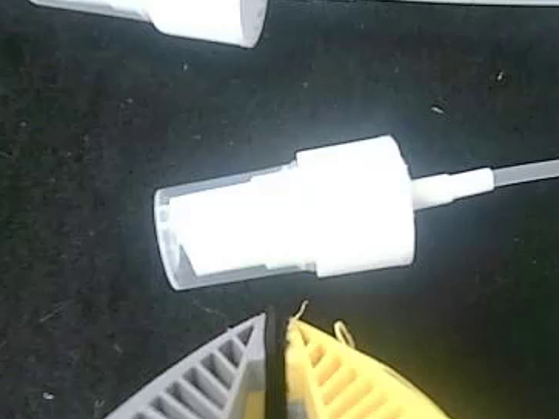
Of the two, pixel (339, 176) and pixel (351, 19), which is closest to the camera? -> pixel (339, 176)
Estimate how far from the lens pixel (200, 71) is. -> 13.5cm
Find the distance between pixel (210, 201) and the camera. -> 11.8cm
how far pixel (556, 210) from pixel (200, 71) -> 7.2cm
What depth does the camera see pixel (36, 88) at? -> 13.7cm
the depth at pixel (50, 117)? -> 13.7cm
